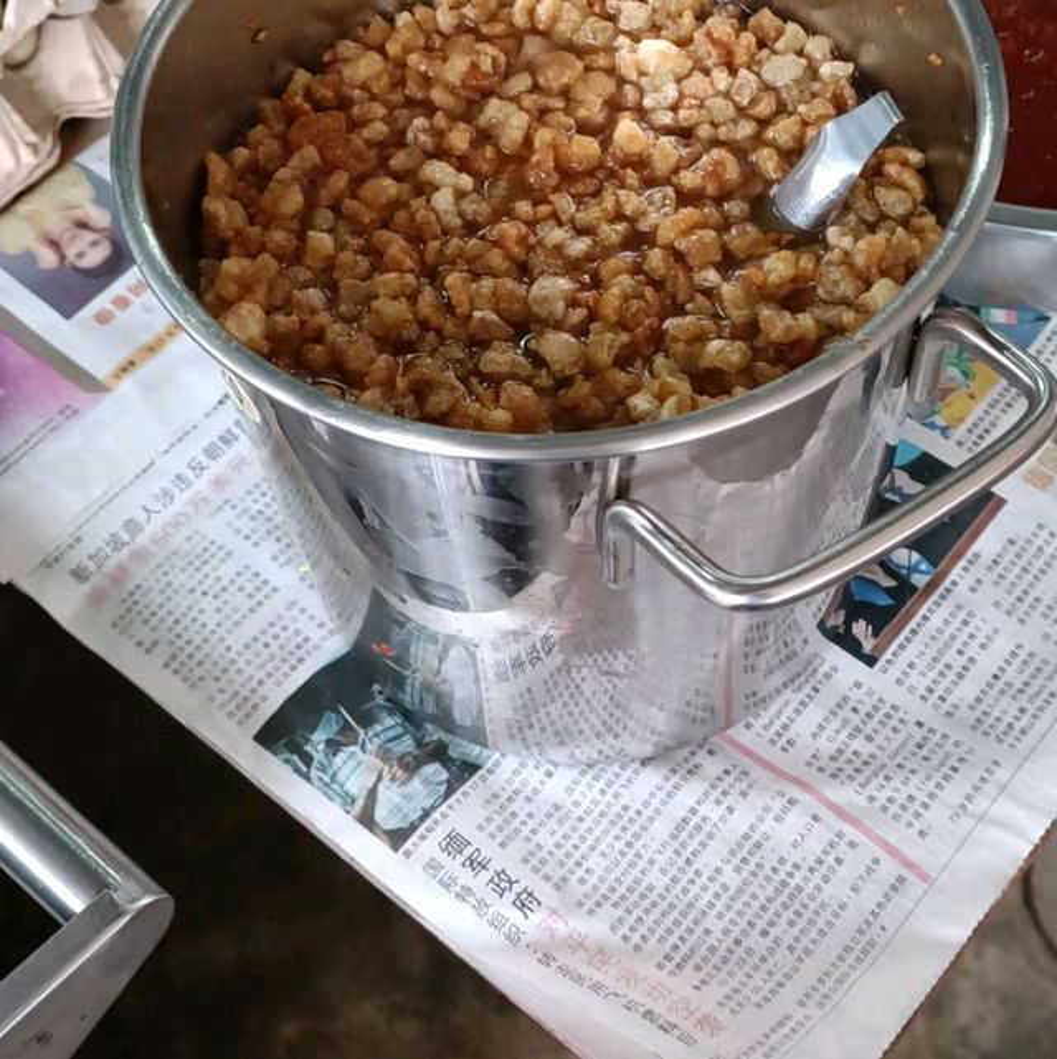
Quick one: depth of the metal ladle?
[A] 2674 mm
[B] 296 mm
[C] 1284 mm
[D] 617 mm
[D] 617 mm
